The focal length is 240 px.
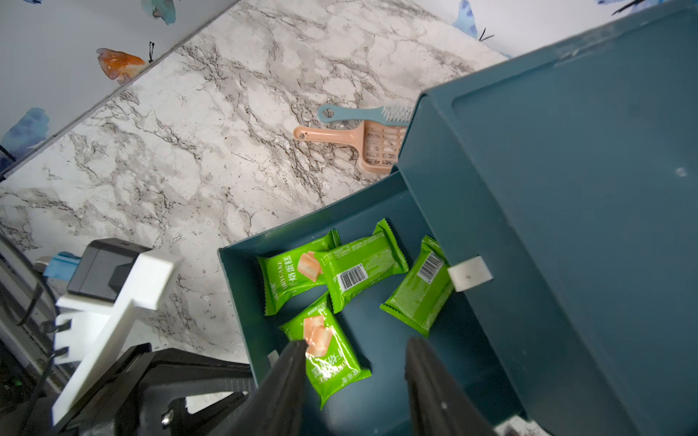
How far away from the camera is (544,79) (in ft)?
0.453

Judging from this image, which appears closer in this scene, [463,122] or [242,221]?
[463,122]

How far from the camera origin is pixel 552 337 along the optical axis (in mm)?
111

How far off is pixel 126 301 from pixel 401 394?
21.3 centimetres

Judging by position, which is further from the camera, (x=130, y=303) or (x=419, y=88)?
(x=419, y=88)

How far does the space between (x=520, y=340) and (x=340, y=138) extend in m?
0.302

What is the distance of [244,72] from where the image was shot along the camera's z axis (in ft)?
1.347

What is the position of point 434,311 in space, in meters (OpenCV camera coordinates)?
(0.076, 0.080, 0.222)

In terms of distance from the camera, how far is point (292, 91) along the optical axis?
404 millimetres

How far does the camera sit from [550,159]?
12.4 cm

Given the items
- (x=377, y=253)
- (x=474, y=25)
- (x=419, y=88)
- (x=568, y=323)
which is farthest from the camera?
(x=474, y=25)

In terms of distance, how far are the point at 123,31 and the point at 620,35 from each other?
646mm

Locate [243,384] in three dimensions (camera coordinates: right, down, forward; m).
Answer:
(-0.077, 0.113, 0.175)

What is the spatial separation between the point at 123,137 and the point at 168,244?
7.16 inches

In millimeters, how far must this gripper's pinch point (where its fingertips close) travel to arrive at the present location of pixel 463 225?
93

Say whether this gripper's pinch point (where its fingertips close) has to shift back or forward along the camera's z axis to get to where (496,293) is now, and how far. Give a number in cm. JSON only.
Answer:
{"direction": "forward", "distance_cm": 4.1}

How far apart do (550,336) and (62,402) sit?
23.9 cm

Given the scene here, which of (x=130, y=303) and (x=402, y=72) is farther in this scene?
(x=402, y=72)

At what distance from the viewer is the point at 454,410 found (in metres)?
0.060

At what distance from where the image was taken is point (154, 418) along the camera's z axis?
5.69 inches

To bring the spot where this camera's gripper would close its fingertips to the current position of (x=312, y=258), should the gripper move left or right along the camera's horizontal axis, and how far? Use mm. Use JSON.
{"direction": "left", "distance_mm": 37}

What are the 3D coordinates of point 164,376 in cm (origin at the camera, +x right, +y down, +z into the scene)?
(-11.8, 9.5, 15.5)

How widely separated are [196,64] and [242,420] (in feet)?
1.679

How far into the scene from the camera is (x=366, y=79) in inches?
16.50

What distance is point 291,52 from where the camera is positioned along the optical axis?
429 mm

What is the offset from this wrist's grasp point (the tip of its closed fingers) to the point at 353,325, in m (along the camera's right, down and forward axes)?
(0.002, 0.044, 0.131)

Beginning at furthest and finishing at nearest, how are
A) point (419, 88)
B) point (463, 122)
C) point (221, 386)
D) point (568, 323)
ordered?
point (419, 88)
point (221, 386)
point (463, 122)
point (568, 323)
